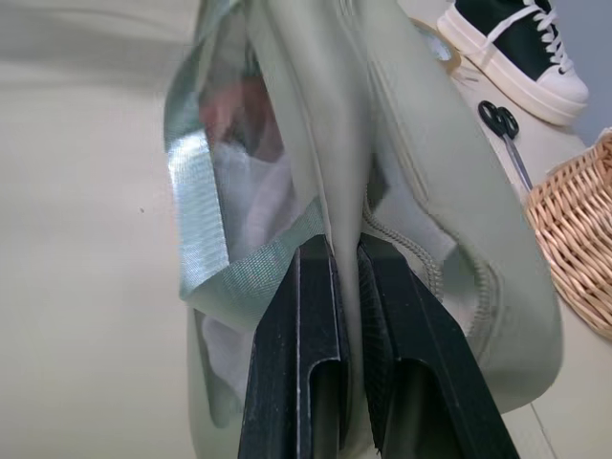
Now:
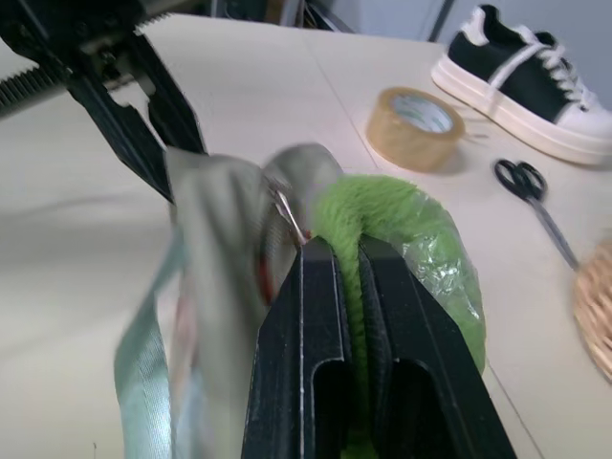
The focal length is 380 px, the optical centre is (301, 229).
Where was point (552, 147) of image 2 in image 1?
[528, 102]
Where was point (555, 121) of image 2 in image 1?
[536, 80]
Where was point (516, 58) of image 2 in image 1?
[514, 17]
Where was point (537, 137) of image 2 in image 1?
[518, 91]
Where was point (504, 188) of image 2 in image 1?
[484, 124]
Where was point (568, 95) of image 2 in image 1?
[550, 57]
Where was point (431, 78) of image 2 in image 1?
[436, 25]
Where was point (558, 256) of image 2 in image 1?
[518, 180]
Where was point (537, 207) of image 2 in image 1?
[509, 143]
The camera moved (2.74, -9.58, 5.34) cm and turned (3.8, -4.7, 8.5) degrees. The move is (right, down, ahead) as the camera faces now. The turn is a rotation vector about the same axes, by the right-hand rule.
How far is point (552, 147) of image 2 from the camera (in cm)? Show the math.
Match in image 1: (528, 102)
Lens distortion: small
With the camera's turn undone = (528, 102) rotated by (-3.8, 4.7, -8.5) degrees = (546, 88)
Parallax in y = 88 - 147 = -59 px
Pixels from centre = 88 - 229 = -141 px
Depth = (focal length · move down - pixels from centre · move ahead) / parallax = (380 · (-9.58) - (-141) · 5.34) / (-59) = (-3640.4 - (-752.94)) / (-59) = -2887.46 / (-59) = 48.9 cm
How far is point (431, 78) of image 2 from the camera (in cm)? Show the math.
Match in image 1: (436, 25)
Lens distortion: small
With the camera's turn undone = (436, 25) rotated by (-3.8, 4.7, -8.5) degrees = (437, 31)
Parallax in y = 31 - 78 = -47 px
Pixels from centre = 31 - 229 = -198 px
Depth = (focal length · move down - pixels from centre · move ahead) / parallax = (380 · (-9.58) - (-198) · 5.34) / (-47) = (-3640.4 - (-1057.32)) / (-47) = -2583.08 / (-47) = 55.0 cm
